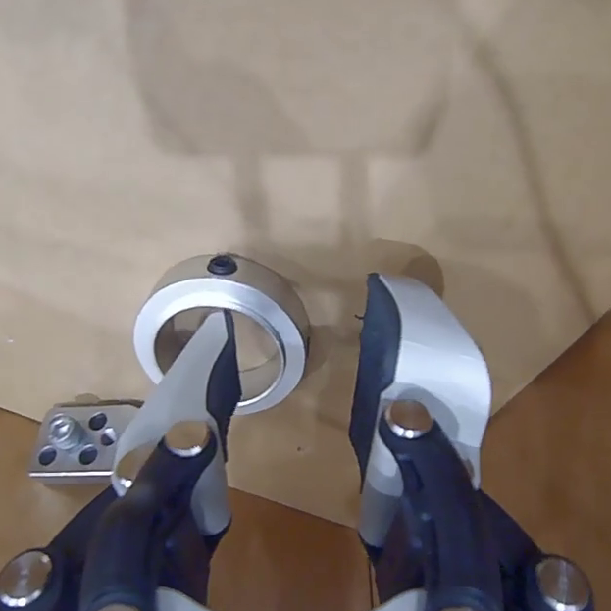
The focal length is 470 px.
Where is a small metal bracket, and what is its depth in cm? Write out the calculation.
Pixel: (76, 439)
Edges: (83, 403), (86, 484)
Size in the image = √((86 − 83)² + (484 − 403)²) = 81 px
Actual size ≈ 2.8 cm
Depth = focal length × actual size / size in the image = 470 × 2.8 / 81 = 16.2 cm
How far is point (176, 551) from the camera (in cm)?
7.4
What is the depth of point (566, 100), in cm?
10.4
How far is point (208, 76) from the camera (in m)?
0.10
